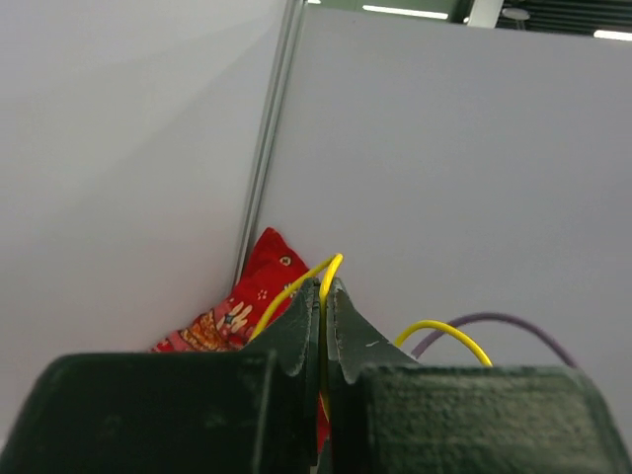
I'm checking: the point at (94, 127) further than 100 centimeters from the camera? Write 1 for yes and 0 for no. 0
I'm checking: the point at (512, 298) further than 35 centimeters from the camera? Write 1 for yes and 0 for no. 1
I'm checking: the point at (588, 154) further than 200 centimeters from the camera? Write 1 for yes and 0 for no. 0
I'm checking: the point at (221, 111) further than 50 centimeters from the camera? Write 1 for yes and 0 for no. 1
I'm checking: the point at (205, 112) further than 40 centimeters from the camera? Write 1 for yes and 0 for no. 1
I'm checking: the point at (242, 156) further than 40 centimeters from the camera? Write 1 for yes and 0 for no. 1
